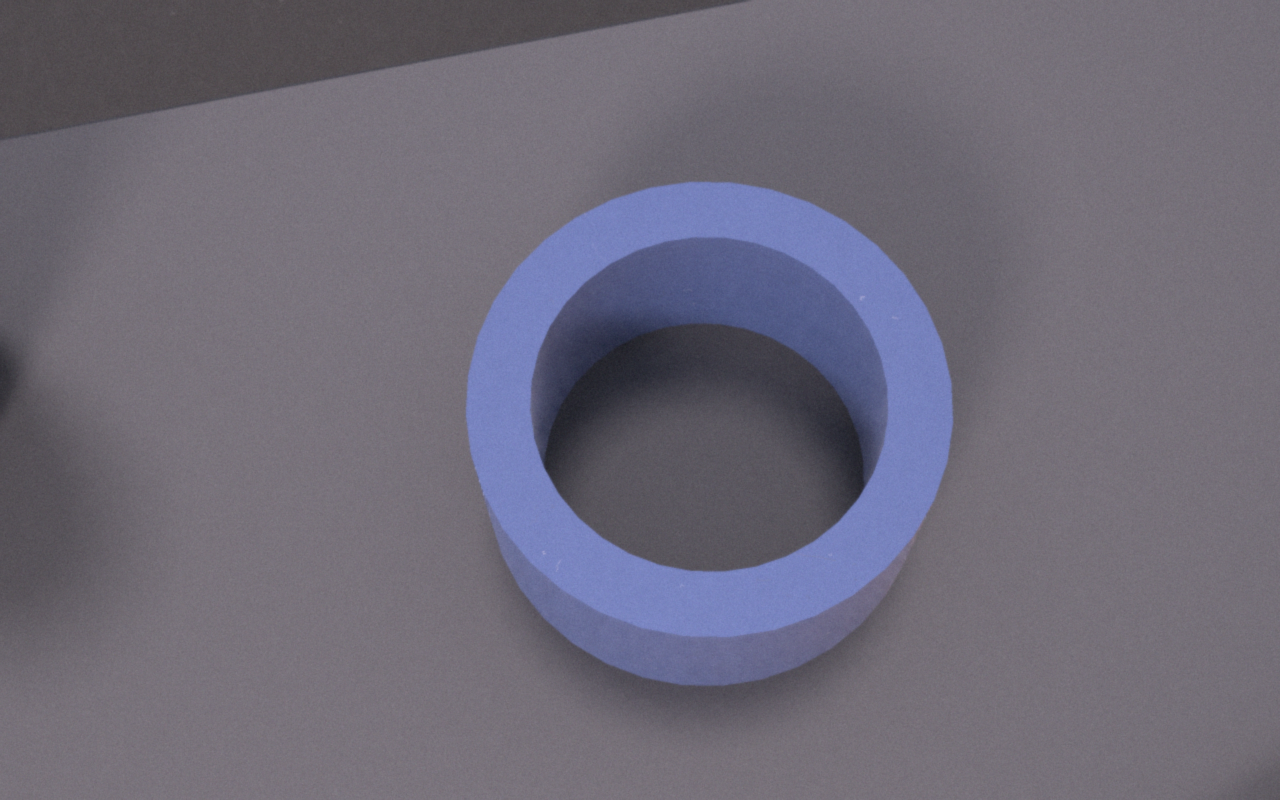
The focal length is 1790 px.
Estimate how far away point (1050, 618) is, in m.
0.41
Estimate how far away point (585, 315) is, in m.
0.41
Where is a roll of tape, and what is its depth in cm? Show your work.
Pixel: (734, 282)
Opposite edges: (644, 190), (787, 670)
Span in pixels = sqrt((787 - 644)^2 + (670 - 190)^2) = 501 px
Physical span ≈ 11.1 cm
Distance from the camera = focal length * physical span / span in pixels = 1790 * 11.1 / 501 = 39.7 cm
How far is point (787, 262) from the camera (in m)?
0.40
